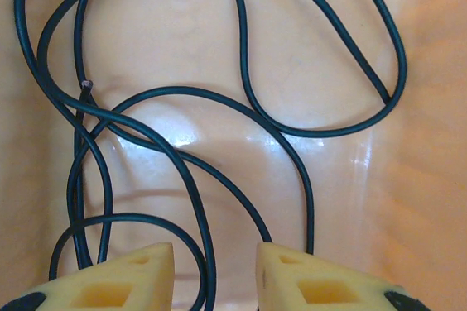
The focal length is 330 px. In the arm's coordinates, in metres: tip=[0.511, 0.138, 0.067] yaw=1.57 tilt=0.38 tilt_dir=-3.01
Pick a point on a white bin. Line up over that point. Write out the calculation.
White bin: at (396, 185)
Spot straight below the gripper: (219, 208)
Error right in the picture ≈ 0.074 m
Error up in the picture ≈ 0.010 m
Picture right, in the arm's axes = (cos(yaw), sin(yaw)) = (cos(1.57), sin(1.57)) = (0.001, 1.000)
Picture up, in the arm's axes = (-sin(yaw), cos(yaw)) = (-1.000, 0.001)
Move = error right × picture right + error up × picture up = 0.074 × (0.001, 1.000) + 0.010 × (-1.000, 0.001) = (-0.010, 0.074) m
New position = tip + move = (0.511, 0.138) + (-0.010, 0.074) = (0.501, 0.212) m
Distance to move = √((-0.010)² + 0.074²) = 0.075 m
Lined up before the move (within 0.02 m)? 0.075 ≥ 0.02, so no
